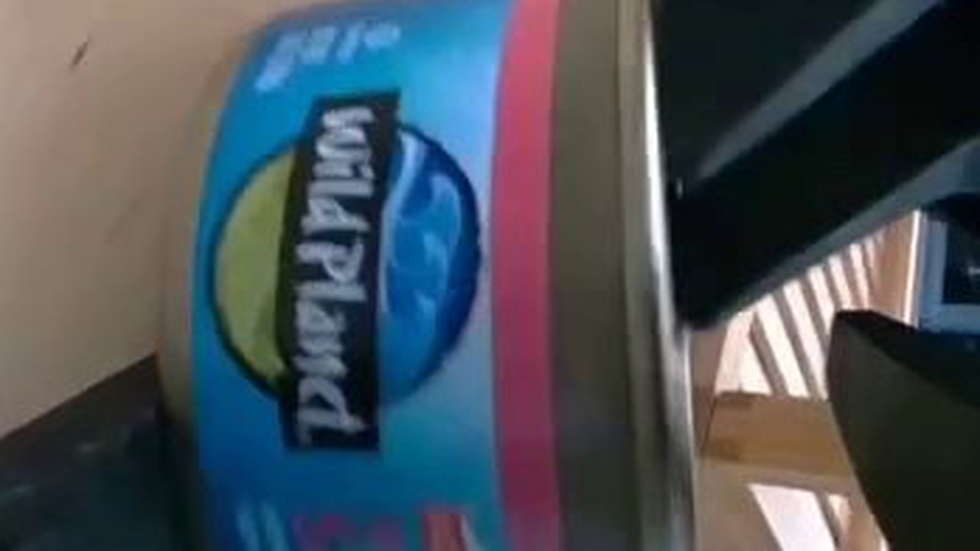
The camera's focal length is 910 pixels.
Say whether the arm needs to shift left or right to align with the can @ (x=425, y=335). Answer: To grasp the can @ (x=425, y=335), the jaws have to slide left.
